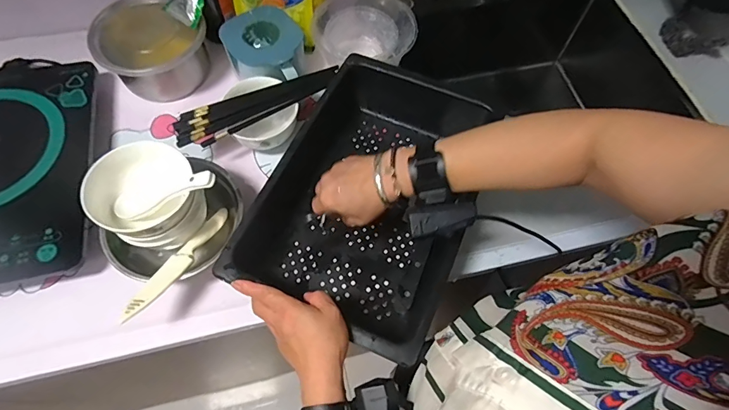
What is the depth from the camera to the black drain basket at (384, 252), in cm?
57.6
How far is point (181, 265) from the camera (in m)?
0.498
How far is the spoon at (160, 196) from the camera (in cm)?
48.1
